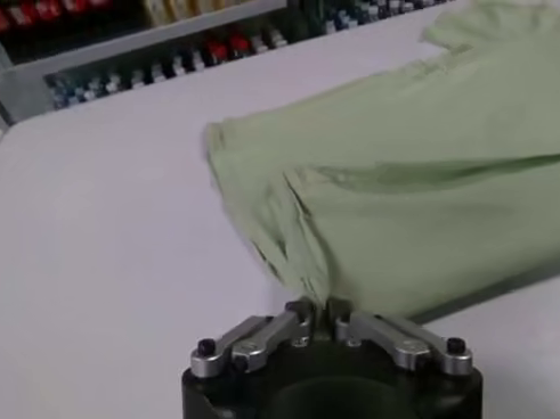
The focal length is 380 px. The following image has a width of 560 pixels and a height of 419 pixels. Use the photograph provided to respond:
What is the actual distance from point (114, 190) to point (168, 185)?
0.197 feet

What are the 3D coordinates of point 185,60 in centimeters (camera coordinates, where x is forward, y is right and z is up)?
(136.2, -33.6, 53.0)

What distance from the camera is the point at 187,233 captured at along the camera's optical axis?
32.4 cm

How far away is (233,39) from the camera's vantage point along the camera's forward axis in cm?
133.3

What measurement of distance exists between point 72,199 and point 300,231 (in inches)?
10.34

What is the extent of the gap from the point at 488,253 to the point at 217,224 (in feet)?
0.686

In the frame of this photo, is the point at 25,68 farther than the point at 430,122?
Yes

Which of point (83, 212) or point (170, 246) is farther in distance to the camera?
point (83, 212)

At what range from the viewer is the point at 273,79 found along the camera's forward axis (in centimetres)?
52.8

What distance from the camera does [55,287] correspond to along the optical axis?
1.009 feet

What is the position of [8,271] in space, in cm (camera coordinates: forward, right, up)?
(33.3, -23.5, -5.4)

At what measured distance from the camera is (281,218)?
0.977ft

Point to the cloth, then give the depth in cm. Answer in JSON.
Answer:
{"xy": [444, 194], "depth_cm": 28.6}

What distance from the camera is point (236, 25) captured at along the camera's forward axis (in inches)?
54.84

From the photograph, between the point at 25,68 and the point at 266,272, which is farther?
the point at 25,68

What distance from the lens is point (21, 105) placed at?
122.1 centimetres

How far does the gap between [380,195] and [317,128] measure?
0.442 feet

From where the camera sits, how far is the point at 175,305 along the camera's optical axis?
27.1cm
